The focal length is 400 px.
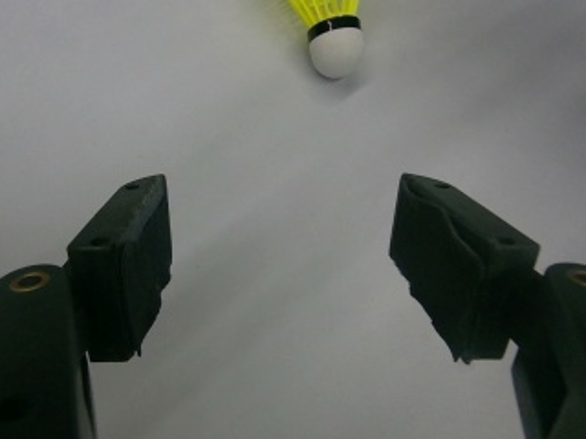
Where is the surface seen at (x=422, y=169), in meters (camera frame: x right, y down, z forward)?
(0.065, -0.026, 0.210)

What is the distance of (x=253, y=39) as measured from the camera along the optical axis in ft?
0.710

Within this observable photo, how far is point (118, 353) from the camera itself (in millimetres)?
72

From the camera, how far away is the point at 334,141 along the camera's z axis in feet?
0.674

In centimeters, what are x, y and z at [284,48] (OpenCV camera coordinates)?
(-0.5, -9.5, 21.8)

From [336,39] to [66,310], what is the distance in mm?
177

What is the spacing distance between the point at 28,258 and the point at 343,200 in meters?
0.145

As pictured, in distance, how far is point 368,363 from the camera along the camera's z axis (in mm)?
174

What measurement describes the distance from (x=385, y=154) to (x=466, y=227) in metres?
0.130

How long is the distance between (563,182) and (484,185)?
4.6cm

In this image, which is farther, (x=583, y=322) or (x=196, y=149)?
(x=196, y=149)

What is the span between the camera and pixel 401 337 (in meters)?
0.180

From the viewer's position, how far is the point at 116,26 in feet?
0.667

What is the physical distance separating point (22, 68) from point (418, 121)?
207mm

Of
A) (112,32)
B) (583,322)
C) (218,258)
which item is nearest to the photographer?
(583,322)

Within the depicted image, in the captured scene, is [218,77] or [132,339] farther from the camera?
[218,77]

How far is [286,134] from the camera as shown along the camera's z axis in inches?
7.94

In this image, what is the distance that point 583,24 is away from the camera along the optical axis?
0.266 meters

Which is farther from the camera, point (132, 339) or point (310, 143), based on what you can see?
point (310, 143)

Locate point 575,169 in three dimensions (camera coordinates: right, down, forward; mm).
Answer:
(151, -27, 228)

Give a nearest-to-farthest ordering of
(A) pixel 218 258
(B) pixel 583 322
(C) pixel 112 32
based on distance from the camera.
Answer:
(B) pixel 583 322 < (A) pixel 218 258 < (C) pixel 112 32

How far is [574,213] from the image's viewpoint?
0.218m

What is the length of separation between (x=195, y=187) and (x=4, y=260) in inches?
3.46
